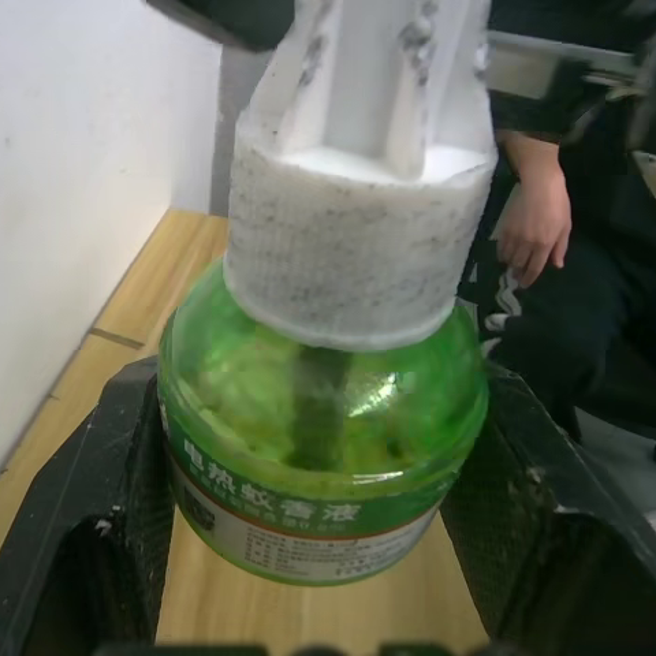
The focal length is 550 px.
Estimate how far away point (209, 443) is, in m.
0.061
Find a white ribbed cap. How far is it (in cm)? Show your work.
Position in the image: (324, 228)
Endpoints: (234, 162), (490, 180)
Size in the image = √((490 − 234)² + (180 − 162)²) = 257 px
Real size ≈ 2.5 cm
Distance = focal length × real size ÷ size in the image = 550 × 2.5 ÷ 257 = 5.4 cm
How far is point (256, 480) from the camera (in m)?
0.060
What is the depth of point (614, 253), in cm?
84.3
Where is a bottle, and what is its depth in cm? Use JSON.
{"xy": [324, 379], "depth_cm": 5.8}
